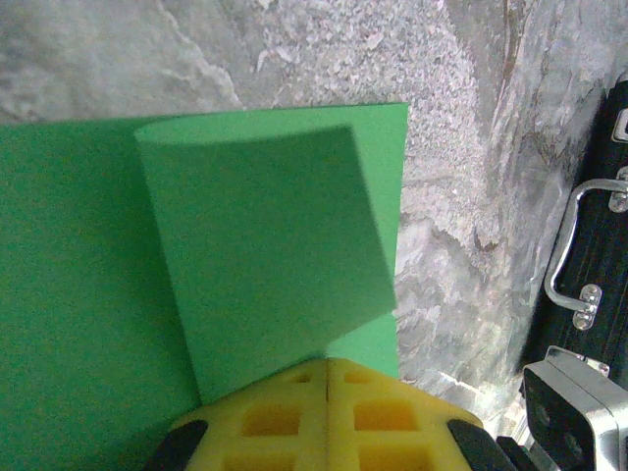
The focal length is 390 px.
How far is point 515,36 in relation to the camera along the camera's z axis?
5.45 inches

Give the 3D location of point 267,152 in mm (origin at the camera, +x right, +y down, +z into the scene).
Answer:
(-9, -14, 64)

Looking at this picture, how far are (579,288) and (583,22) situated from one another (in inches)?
7.73

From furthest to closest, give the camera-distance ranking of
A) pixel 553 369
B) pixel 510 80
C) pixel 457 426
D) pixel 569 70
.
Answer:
pixel 569 70, pixel 553 369, pixel 510 80, pixel 457 426

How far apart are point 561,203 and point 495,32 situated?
22.0 cm

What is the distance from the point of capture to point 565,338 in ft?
1.000

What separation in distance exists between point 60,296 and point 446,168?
0.109 metres

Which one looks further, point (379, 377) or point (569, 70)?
point (569, 70)

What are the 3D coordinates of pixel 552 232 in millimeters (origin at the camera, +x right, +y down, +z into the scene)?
(182, -3, 298)

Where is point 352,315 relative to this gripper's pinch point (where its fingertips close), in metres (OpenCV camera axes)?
(0.007, -0.016, -0.002)

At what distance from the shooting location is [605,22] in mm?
250

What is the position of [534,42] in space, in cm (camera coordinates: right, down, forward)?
(8.8, -7.9, 15.6)

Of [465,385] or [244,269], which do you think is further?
[465,385]

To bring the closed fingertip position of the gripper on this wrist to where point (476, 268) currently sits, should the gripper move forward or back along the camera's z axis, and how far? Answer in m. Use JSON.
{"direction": "forward", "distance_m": 0.079}

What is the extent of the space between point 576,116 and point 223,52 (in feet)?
0.915

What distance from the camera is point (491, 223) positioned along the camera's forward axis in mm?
172

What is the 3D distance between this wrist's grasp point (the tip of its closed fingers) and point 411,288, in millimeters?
47

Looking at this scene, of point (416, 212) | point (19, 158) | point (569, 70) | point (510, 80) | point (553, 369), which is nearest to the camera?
point (19, 158)

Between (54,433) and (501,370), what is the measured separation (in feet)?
0.967

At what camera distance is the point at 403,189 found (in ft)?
0.344

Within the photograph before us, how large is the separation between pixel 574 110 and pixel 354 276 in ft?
0.788

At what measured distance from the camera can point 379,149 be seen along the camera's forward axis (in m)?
0.089

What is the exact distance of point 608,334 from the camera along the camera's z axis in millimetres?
289

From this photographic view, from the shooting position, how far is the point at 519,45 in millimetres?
144

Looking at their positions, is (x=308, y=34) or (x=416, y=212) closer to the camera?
(x=308, y=34)

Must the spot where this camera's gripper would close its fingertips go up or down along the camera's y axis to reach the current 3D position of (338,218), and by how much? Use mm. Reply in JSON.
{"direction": "up", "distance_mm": 39}

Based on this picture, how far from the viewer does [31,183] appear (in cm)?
4.2
